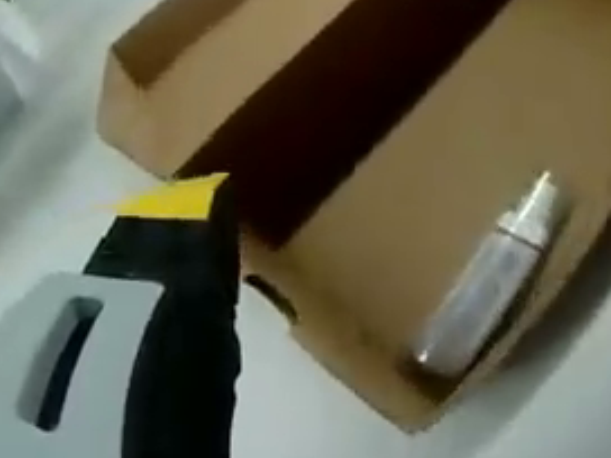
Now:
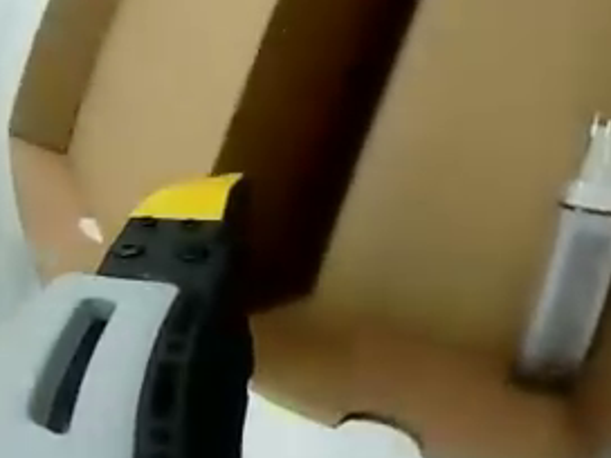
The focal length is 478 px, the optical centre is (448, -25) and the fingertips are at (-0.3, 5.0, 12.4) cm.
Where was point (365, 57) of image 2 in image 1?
[376, 112]
